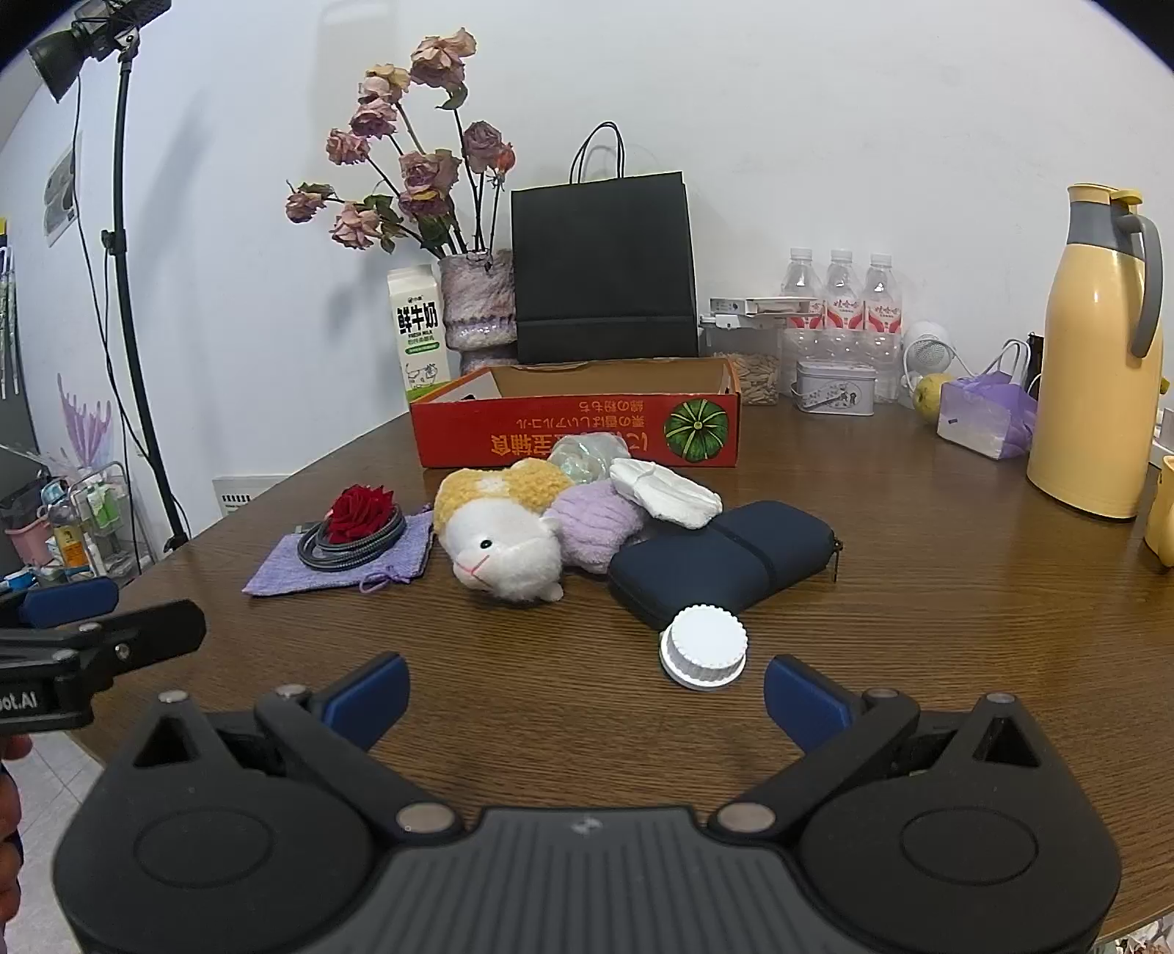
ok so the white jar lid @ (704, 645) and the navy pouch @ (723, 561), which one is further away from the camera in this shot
navy pouch
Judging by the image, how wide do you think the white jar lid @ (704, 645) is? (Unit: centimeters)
4.0
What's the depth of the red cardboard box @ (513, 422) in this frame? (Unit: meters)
0.511
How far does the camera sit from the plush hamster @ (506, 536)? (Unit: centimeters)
29.5
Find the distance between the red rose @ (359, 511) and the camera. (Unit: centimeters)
37.7
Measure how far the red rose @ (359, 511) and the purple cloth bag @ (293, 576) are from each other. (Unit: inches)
2.8
